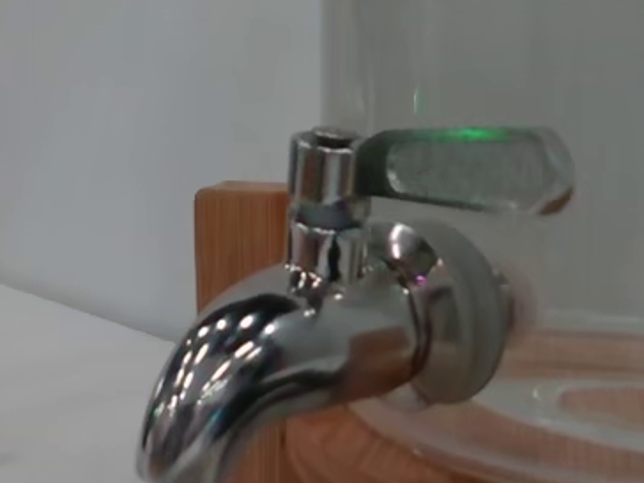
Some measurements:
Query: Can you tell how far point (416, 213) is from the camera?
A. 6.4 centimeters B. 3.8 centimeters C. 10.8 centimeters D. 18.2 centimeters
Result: D. 18.2 centimeters
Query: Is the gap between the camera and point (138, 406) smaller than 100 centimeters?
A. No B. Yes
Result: B. Yes
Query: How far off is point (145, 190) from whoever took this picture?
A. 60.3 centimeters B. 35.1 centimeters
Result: A. 60.3 centimeters
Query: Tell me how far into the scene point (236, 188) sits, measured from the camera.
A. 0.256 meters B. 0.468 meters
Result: A. 0.256 meters
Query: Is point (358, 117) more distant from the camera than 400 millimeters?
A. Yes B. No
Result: B. No
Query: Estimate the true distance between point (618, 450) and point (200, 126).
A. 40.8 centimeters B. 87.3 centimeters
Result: A. 40.8 centimeters
